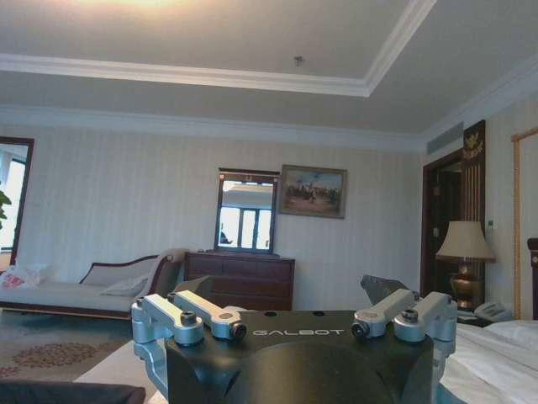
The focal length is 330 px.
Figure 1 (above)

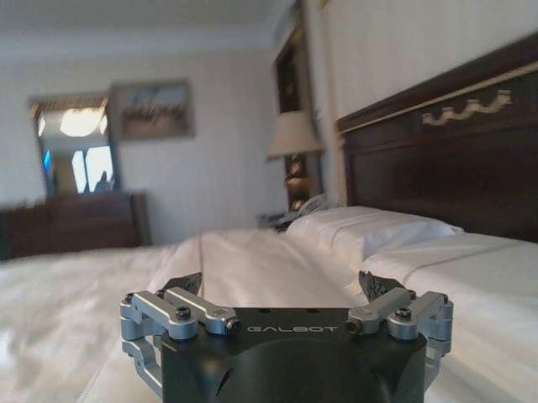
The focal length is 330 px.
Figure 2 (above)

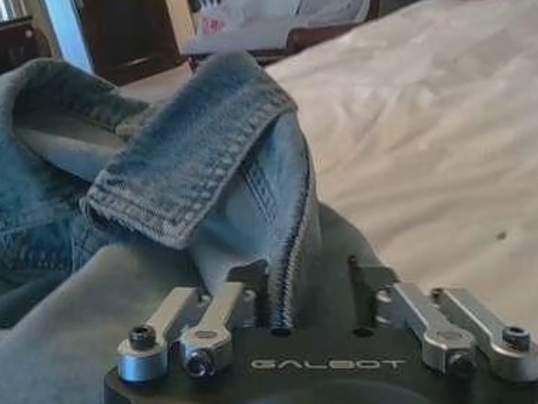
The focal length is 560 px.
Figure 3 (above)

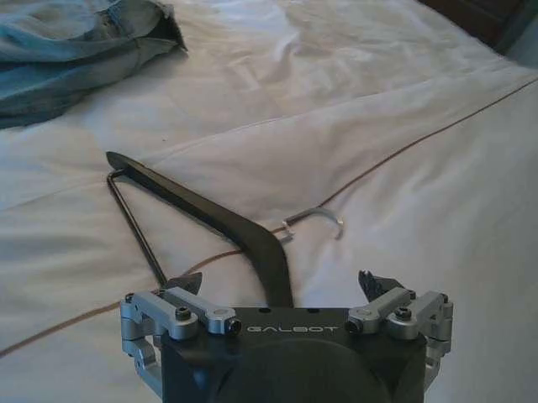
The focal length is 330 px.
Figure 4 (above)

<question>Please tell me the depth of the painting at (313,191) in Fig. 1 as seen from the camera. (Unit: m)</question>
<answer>I'd estimate 4.02 m.</answer>
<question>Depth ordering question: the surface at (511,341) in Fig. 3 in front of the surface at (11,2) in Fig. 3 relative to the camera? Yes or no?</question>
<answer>Yes</answer>
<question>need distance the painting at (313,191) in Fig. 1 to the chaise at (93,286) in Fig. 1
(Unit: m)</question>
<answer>It's about 2.72 m.</answer>
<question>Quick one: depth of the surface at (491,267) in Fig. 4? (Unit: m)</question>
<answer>The depth is 0.39 m.</answer>
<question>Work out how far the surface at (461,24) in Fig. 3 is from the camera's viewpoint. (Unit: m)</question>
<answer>1.18 m.</answer>
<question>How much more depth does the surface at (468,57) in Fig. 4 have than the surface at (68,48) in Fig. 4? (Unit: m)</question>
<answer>About 0.70 m.</answer>
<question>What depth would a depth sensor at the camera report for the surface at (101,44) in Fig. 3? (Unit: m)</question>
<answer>Somewhere near 4.85 m.</answer>
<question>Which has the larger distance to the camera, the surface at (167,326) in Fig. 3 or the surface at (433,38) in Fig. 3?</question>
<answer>Farther: the surface at (433,38) in Fig. 3</answer>
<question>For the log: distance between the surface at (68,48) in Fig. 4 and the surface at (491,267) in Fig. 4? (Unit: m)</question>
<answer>approx 0.64 m</answer>
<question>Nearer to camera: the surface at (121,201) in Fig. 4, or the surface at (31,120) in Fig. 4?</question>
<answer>The surface at (121,201) in Fig. 4 sits closer.</answer>
